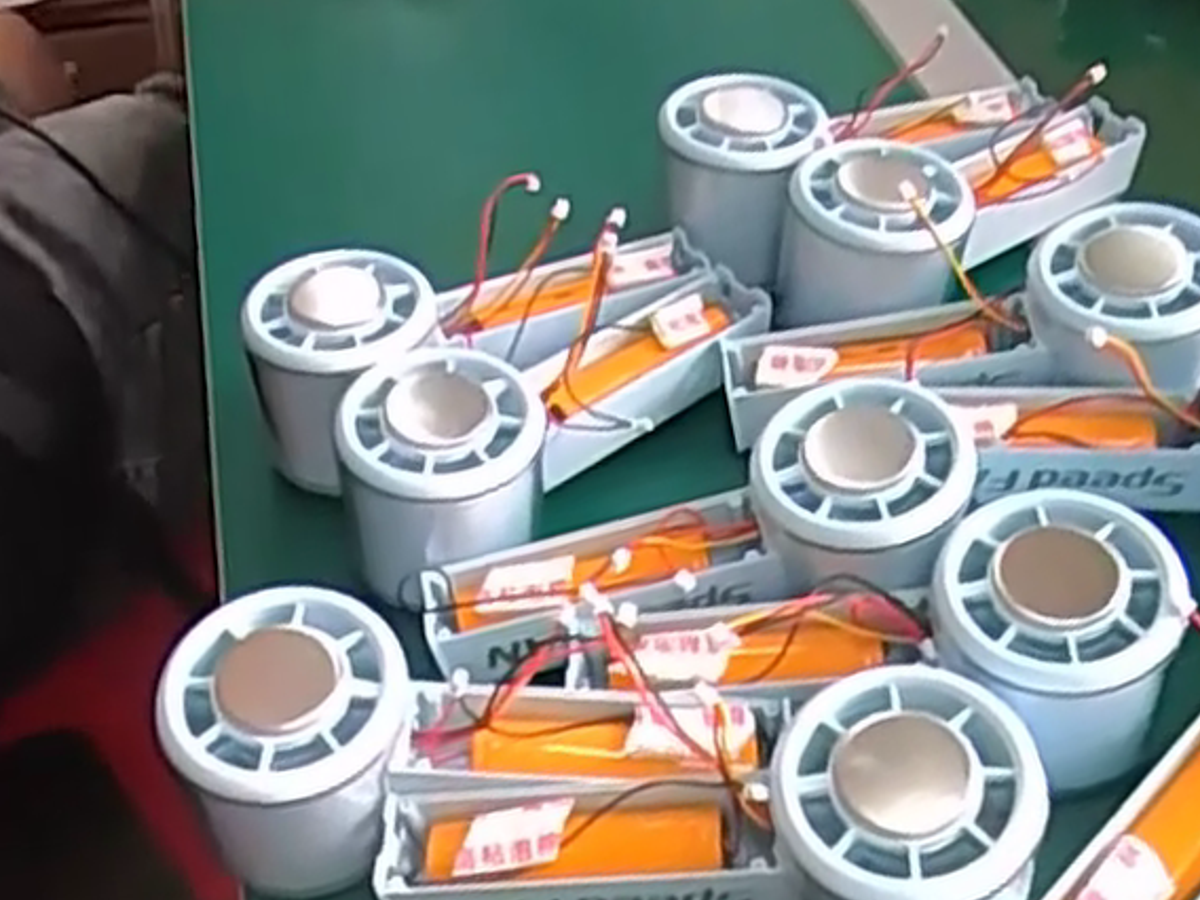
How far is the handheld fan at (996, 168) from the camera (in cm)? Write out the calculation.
Edge pixels: (776, 322), (1144, 122)
Physical size ≈ 13.8 cm
Apparent size = √((1144 - 776)² + (322 - 122)²) = 419 px
Focal length ≈ 1420 px
Depth = focal length × physical size / apparent size = 1420 × 13.8 / 419 = 46.8 cm
